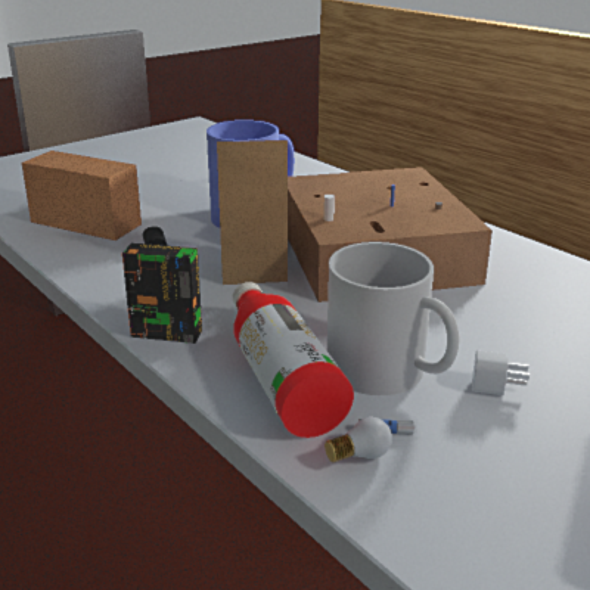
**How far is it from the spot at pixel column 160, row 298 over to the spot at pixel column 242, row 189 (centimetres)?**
About 15.1 cm

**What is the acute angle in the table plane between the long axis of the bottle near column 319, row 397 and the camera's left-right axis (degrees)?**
About 69 deg

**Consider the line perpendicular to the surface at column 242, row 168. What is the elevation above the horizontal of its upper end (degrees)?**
About 0 deg

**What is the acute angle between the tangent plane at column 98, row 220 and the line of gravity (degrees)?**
About 0 deg

